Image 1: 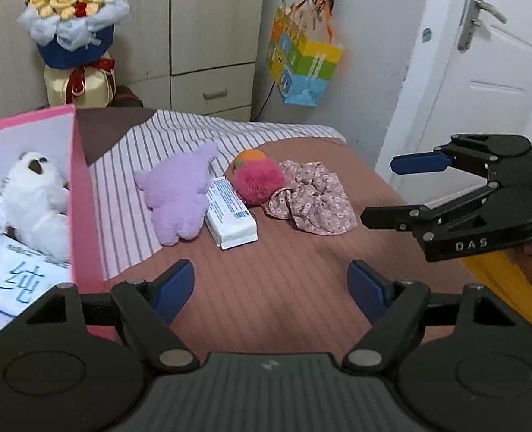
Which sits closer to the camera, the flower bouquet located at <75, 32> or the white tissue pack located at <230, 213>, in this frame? the white tissue pack
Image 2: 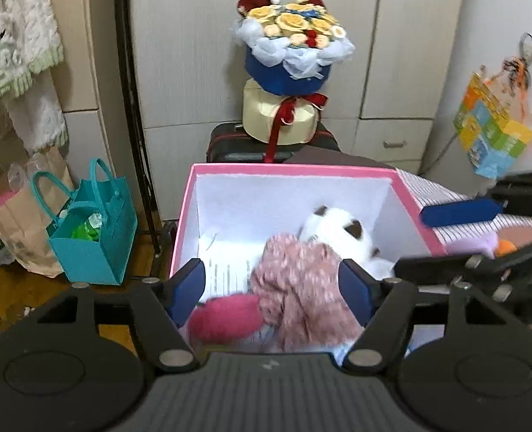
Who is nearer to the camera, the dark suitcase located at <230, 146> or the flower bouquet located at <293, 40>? the flower bouquet
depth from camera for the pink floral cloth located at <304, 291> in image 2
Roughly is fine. 241 millimeters
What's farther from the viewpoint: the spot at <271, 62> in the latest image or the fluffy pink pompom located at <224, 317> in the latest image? the spot at <271, 62> in the latest image
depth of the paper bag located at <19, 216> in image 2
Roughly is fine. 703 millimeters
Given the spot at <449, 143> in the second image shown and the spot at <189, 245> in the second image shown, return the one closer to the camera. the spot at <189, 245> in the second image shown
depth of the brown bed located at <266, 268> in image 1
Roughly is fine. 306 millimeters
